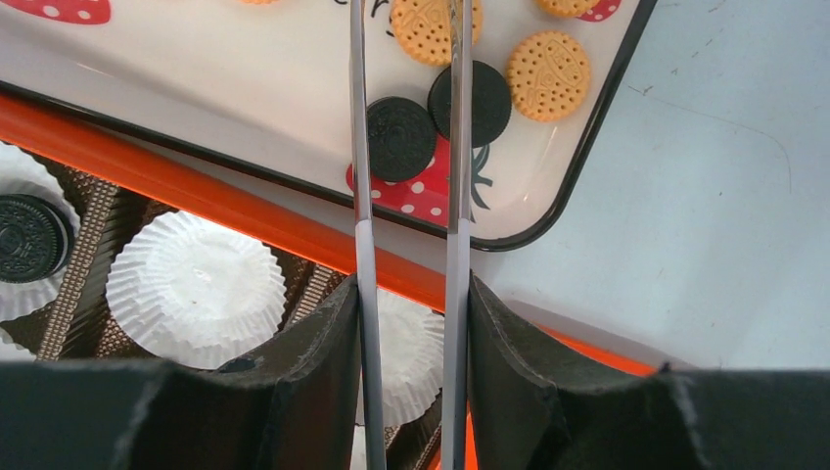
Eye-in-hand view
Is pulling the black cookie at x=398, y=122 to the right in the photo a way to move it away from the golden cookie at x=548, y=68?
No
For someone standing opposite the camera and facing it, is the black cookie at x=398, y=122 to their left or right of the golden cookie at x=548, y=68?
Right
